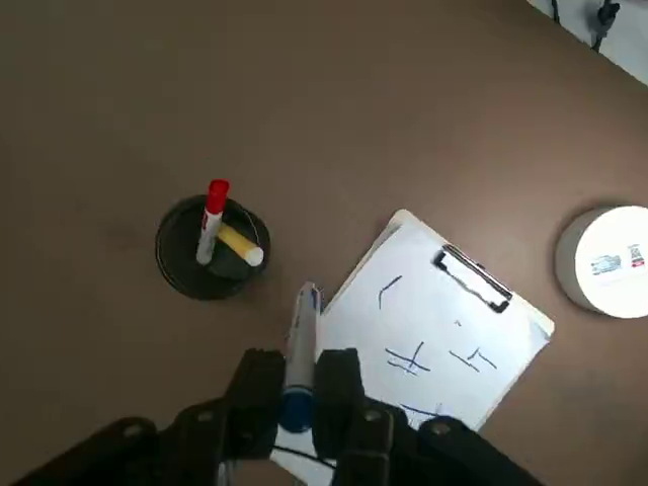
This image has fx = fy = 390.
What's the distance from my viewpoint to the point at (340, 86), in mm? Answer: 420 mm
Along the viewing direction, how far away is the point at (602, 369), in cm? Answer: 43.8 cm
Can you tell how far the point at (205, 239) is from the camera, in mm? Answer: 343 mm
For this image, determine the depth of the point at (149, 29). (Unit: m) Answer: 0.412 m
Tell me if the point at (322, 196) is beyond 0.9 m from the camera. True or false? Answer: False
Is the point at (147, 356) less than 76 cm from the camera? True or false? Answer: True
